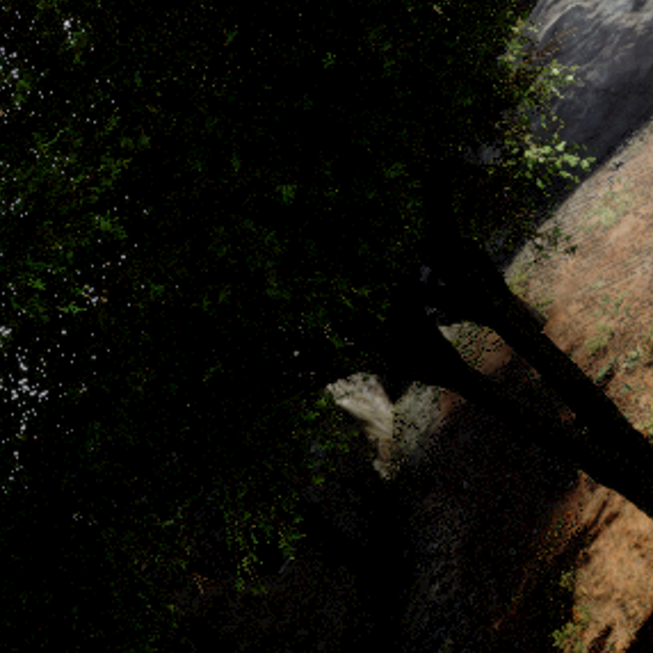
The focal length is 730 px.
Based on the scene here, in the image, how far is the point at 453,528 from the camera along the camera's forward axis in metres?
14.0

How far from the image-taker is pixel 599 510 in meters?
10.8

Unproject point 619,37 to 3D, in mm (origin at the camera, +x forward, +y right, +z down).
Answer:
(18229, 6852, -6976)

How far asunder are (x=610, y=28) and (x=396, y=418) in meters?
11.1

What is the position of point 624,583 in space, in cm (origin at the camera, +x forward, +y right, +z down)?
(955, 340, 296)

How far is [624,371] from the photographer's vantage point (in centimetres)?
1230

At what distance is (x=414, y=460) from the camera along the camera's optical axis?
1752cm

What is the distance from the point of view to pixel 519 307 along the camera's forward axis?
15.8 meters

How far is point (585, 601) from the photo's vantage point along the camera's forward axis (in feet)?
32.6

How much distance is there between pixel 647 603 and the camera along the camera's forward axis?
904cm

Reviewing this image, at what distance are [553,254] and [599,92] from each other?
450cm

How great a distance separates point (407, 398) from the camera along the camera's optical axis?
2071cm

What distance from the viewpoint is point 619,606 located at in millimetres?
9404

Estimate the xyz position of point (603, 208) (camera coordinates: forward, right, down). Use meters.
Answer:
(16.30, 5.68, -2.56)
